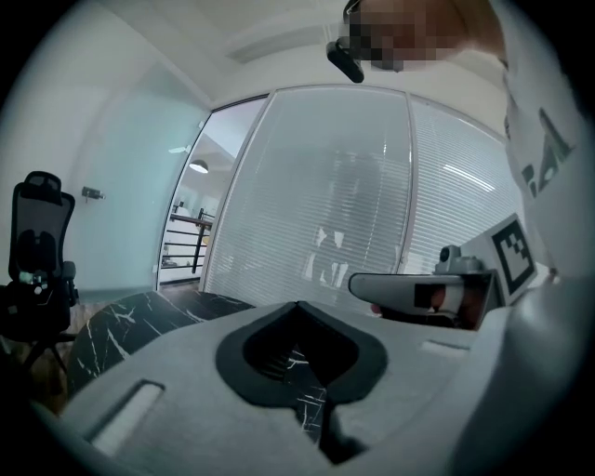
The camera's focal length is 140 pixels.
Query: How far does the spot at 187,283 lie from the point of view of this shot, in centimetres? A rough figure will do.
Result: about 181 cm
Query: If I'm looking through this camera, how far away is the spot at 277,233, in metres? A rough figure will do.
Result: about 0.77 m
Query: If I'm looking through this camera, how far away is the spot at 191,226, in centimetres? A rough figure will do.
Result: about 183 cm
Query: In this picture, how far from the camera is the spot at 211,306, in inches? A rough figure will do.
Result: about 23 in
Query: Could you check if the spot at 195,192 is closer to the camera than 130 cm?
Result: no
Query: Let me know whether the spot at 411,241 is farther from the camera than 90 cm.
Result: no
